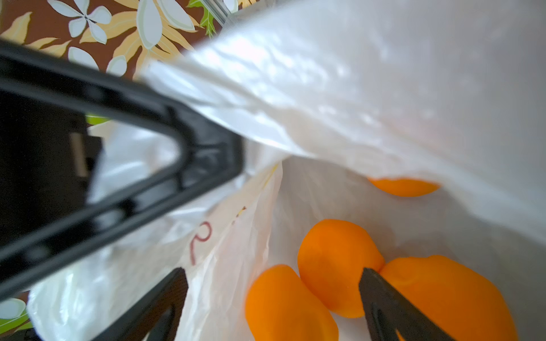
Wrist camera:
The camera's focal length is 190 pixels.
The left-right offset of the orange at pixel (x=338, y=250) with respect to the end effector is 5.5 centimetres right.
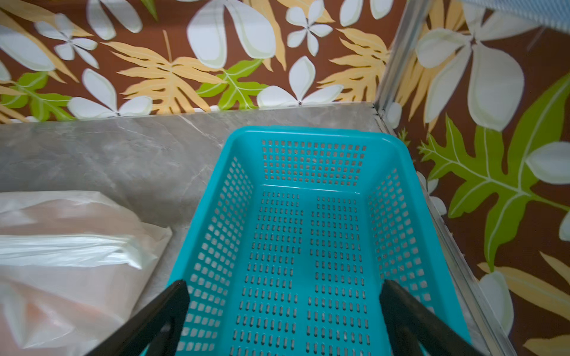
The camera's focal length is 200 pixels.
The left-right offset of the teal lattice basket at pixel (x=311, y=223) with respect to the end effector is 4.5 centimetres right.
